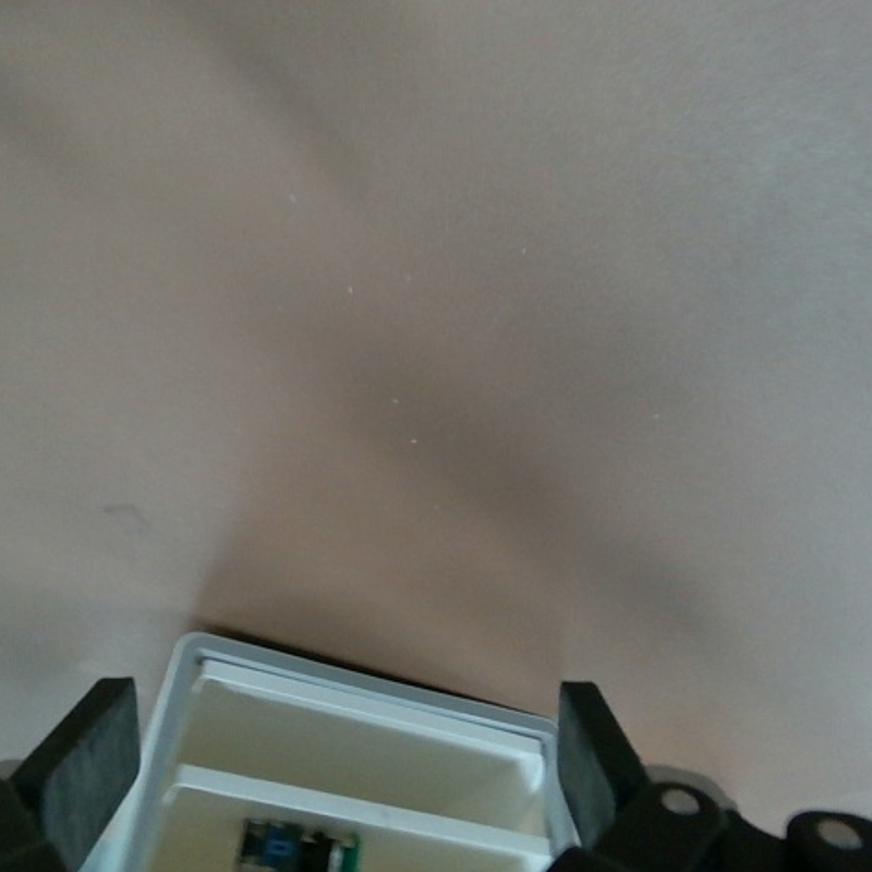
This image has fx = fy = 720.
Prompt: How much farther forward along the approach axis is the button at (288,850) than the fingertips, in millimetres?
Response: About 259 millimetres.

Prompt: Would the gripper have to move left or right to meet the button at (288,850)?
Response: Left.

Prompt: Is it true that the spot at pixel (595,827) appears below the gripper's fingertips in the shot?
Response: Yes.

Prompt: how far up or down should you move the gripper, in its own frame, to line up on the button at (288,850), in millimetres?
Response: 210 millimetres down.

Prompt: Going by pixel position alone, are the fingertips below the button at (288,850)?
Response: No.

